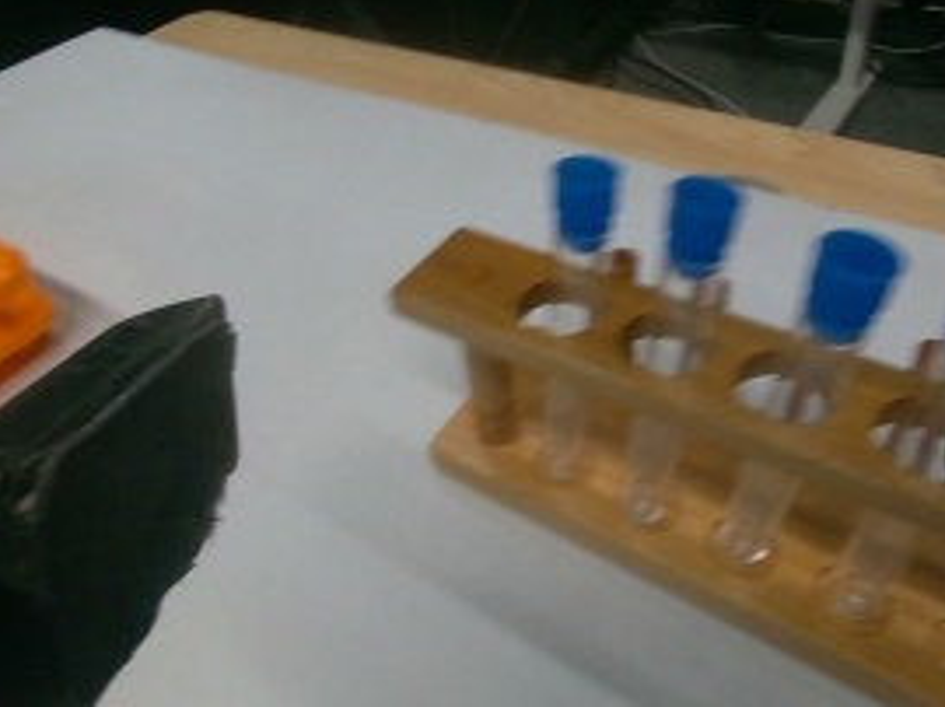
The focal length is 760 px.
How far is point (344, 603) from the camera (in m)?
0.234
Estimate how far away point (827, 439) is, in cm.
16.1
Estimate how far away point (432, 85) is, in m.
0.543
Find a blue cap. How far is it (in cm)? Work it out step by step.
Pixel: (855, 264)
Opposite edges: (819, 337), (869, 236)
Span in pixels = √((869 − 819)² + (337 − 236)²) = 113 px
Physical span ≈ 2.2 cm
Depth = focal length × physical span / span in pixels = 760 × 2.2 / 113 = 14.8 cm
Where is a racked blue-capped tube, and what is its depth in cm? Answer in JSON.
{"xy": [670, 348], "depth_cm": 18.5}
